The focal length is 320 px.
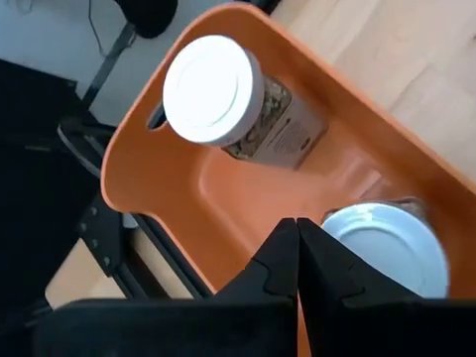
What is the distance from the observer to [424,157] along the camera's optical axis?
0.409 ft

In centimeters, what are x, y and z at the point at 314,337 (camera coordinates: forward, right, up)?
(7.9, 1.9, -4.0)

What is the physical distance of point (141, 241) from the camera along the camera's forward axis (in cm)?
29.5

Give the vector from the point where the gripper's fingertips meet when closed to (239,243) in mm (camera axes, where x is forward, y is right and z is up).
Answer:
(134, -17, -29)

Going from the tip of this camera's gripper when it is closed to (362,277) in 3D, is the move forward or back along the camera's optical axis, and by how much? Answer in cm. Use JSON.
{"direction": "back", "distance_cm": 4.4}

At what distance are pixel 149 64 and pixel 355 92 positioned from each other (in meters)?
1.48

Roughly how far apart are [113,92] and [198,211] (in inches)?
59.24

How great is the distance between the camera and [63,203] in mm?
1055

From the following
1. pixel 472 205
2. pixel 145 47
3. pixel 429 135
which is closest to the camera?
pixel 472 205

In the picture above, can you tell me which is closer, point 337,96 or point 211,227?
point 337,96

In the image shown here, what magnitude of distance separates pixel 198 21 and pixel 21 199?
3.252ft

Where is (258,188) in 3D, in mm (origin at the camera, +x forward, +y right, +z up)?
(240, 16, -8)

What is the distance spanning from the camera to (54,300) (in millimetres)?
358

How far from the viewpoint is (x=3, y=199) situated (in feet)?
3.00

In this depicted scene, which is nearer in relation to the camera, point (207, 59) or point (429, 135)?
point (207, 59)

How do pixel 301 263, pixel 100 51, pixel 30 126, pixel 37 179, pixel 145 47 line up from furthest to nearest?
pixel 100 51 > pixel 145 47 > pixel 30 126 > pixel 37 179 > pixel 301 263

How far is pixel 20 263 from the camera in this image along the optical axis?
830 millimetres

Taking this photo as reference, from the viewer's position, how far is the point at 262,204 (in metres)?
0.24

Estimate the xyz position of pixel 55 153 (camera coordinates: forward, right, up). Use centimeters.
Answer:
(118.7, -64.2, 8.9)

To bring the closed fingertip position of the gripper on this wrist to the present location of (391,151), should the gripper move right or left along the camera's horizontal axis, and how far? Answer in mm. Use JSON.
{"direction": "right", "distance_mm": 67}

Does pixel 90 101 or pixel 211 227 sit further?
pixel 90 101

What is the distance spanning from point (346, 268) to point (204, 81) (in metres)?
0.10

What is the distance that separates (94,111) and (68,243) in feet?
2.87

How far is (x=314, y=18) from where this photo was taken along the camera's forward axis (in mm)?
224

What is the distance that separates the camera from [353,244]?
10.3 centimetres

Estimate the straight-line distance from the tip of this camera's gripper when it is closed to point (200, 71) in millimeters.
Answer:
78
